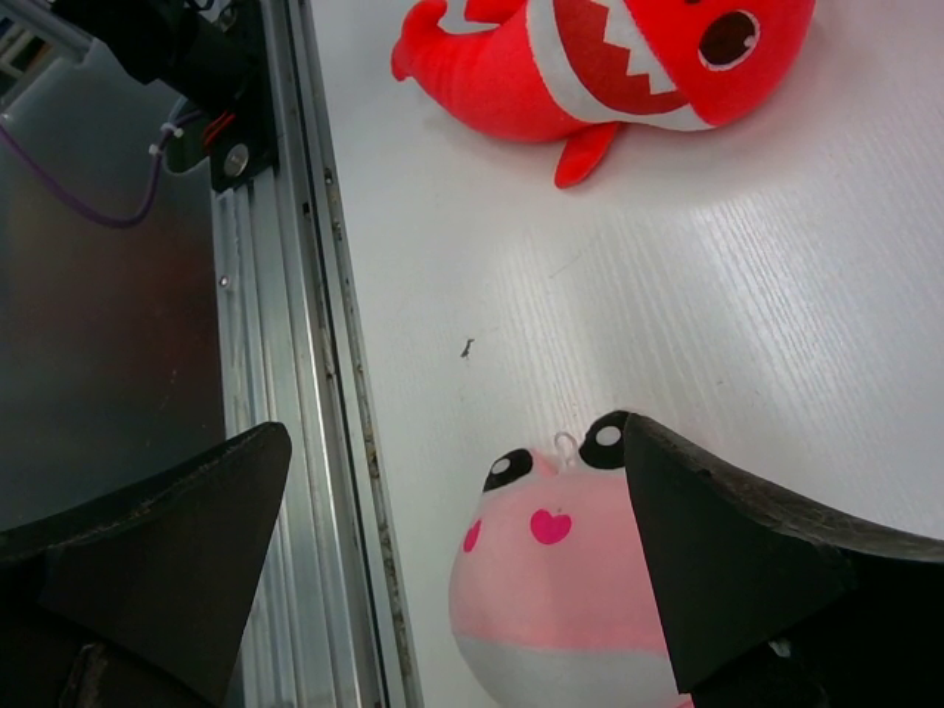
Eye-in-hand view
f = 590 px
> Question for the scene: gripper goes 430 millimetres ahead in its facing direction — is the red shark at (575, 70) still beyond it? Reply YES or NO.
NO
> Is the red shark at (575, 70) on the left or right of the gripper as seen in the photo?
right
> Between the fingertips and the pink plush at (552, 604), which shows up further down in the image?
the pink plush at (552, 604)
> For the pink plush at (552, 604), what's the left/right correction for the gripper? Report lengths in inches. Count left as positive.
-1.3
